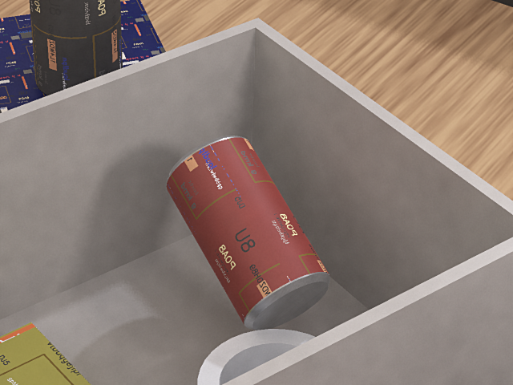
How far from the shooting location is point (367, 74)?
4.525 ft

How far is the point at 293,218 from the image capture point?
1.039 metres

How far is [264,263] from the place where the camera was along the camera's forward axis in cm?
100.7

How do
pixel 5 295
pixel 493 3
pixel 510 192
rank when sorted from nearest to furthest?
pixel 5 295 < pixel 510 192 < pixel 493 3

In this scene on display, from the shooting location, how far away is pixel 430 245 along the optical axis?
1035 millimetres

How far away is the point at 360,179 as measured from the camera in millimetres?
1075

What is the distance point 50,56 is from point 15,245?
233 mm

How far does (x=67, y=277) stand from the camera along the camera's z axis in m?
1.129

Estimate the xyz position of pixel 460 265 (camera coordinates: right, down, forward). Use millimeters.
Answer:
(121, 43, 911)

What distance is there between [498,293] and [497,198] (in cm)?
6.3

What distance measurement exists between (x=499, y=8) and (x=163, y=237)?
479mm

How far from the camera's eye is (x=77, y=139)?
106.4 cm

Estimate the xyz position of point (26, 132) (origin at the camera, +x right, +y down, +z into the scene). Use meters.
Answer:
(-0.154, -0.040, 1.032)

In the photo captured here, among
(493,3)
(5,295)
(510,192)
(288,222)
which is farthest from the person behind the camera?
(493,3)

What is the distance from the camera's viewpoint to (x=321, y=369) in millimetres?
862

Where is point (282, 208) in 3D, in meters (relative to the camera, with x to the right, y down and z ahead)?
(0.017, 0.010, 1.035)

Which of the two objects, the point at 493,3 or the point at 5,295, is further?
the point at 493,3

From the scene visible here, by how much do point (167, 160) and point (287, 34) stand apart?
0.335 m

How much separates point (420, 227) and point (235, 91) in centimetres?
18.9

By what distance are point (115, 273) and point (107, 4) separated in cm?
22.9

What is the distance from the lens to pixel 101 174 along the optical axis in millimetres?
1096

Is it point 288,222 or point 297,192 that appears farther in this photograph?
point 297,192

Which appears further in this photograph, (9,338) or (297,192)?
(297,192)
